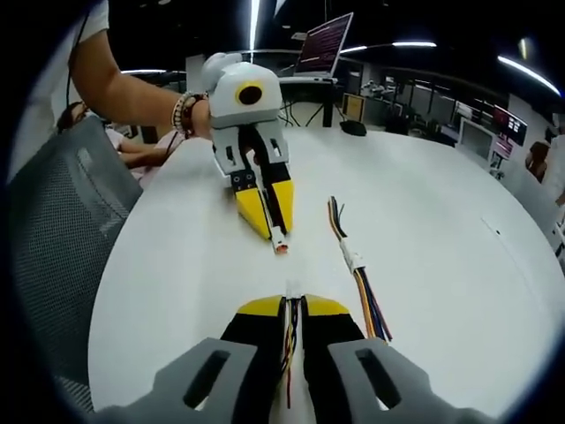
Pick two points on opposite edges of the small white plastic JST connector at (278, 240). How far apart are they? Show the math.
Real span ≈ 2.4 cm
Edges: (274, 227), (282, 252)
Apparent span = √((282 - 274)² + (252 - 227)²) = 26 px
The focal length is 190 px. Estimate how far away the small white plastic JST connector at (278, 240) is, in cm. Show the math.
Distance = focal length · real span / apparent span = 190 · 2.4 / 26 = 17.5 cm
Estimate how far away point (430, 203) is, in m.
0.230
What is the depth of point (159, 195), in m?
0.228
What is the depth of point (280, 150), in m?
0.187
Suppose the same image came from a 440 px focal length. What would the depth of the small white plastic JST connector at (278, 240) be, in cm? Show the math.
Distance = focal length · real span / apparent span = 440 · 2.4 / 26 = 40.6 cm
